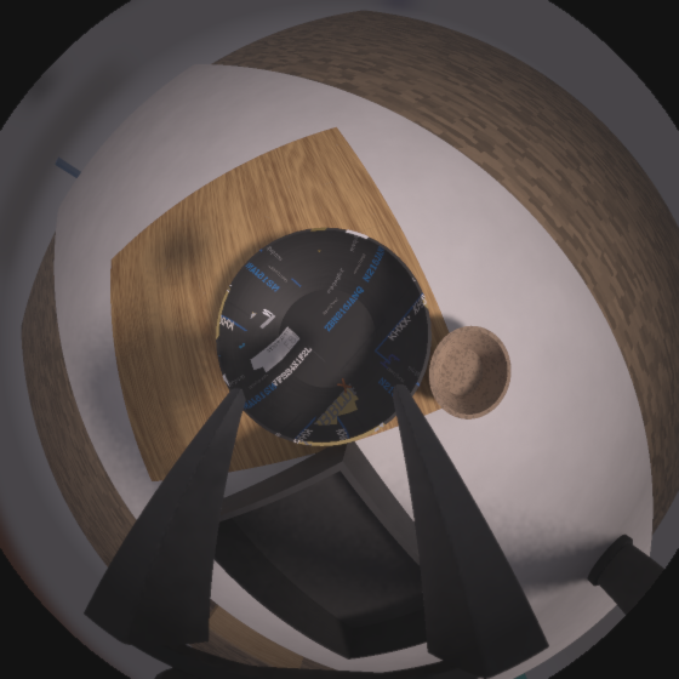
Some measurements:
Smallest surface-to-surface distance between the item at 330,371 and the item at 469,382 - 1 centimetre
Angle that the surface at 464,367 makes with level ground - 0°
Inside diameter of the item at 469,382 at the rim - 5 centimetres
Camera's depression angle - 82°
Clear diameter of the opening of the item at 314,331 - 12 centimetres
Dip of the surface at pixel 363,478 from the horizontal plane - 89°
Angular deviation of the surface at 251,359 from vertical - 41°
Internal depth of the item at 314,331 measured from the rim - 3 centimetres
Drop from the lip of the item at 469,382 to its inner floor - 2 centimetres
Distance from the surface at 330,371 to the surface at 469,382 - 10 centimetres
